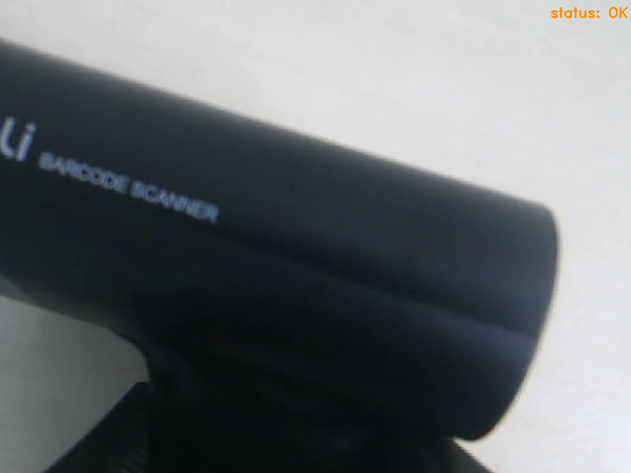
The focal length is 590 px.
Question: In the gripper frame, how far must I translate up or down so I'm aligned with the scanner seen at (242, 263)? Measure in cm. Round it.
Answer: up by 4 cm

